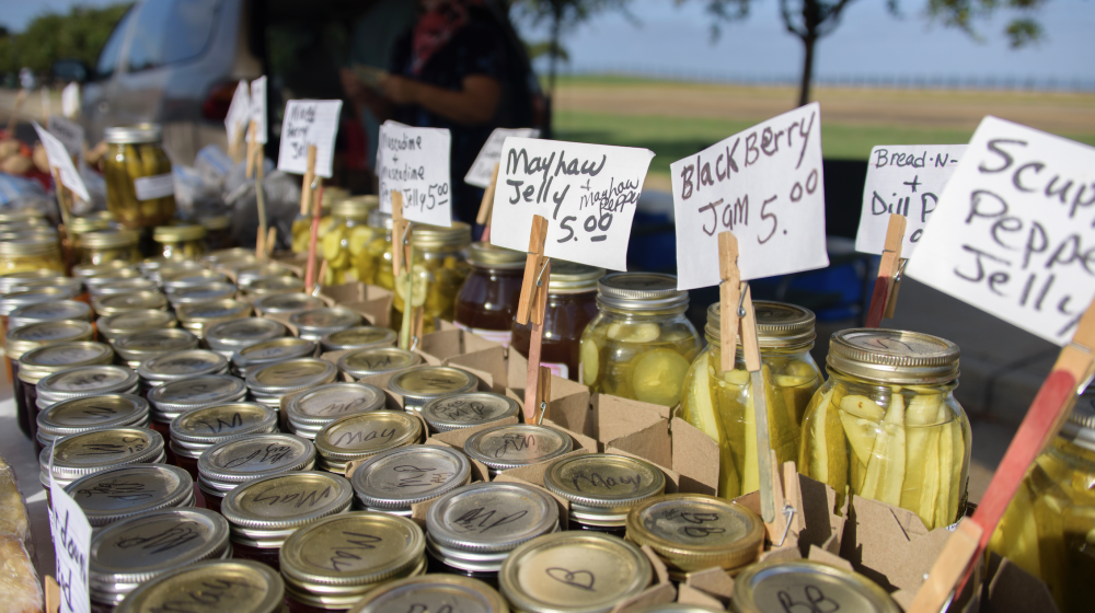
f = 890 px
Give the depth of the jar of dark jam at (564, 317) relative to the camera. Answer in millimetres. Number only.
706
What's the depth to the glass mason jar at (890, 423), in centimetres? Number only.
47.2
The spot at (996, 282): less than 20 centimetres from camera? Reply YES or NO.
NO
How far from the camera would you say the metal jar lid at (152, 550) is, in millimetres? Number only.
456
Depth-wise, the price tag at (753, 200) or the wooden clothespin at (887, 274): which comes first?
price tag
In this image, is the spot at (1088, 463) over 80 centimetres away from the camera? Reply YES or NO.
NO
